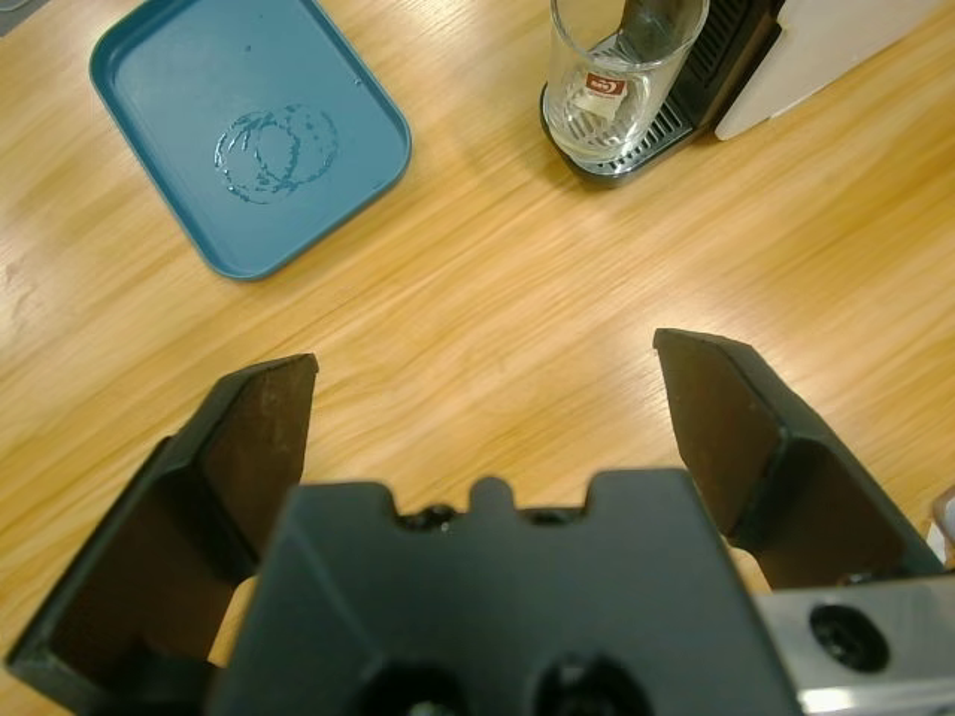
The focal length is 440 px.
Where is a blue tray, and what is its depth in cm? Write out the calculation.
Pixel: (257, 120)
Edges: (152, 177), (344, 40)
Span in the image = sqrt((344 - 152)^2 + (177 - 40)^2) = 236 px
True span ≈ 17.0 cm
Distance from the camera = focal length * true span / span in the image = 440 * 17.0 / 236 = 31.7 cm
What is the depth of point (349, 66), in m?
0.32
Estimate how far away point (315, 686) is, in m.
0.04
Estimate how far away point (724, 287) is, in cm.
29.5
